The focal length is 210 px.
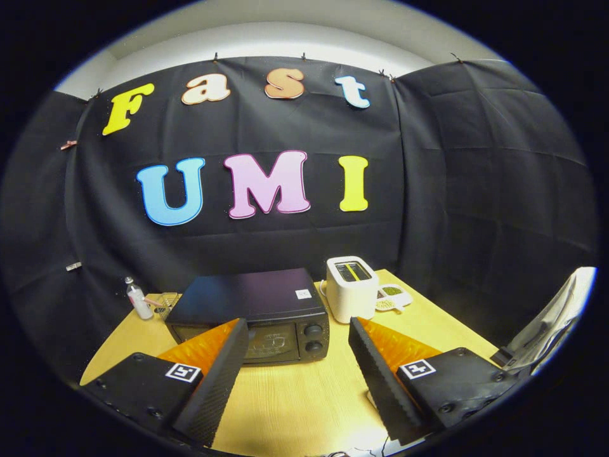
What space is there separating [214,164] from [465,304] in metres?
1.460

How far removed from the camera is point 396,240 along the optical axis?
3.642 ft

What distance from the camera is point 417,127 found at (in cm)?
92.1

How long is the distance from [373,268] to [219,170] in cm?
96.1

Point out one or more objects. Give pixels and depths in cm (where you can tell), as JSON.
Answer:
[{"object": "small clear bottle", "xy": [139, 298]}, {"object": "white slot toaster", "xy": [351, 287], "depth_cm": 50.4}, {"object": "wooden table", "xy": [295, 394]}, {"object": "black toaster oven", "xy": [257, 314], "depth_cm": 34.3}]

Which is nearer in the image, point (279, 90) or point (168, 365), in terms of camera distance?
point (168, 365)

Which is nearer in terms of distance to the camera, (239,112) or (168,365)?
(168,365)

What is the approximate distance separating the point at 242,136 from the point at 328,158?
1.329 ft

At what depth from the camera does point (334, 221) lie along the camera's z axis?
96.3 cm

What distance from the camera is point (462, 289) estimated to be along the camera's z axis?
2.701ft

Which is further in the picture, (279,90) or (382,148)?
(382,148)

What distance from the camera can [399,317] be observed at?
0.522 m

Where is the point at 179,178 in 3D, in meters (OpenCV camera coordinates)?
(-0.516, -0.246, 0.734)

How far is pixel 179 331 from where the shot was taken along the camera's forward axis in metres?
0.305

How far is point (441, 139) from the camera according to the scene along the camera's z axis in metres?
0.859

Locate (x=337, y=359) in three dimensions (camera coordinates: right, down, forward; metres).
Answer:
(0.082, 0.355, 0.396)

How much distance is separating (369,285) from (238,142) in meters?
0.792

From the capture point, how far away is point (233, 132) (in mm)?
765
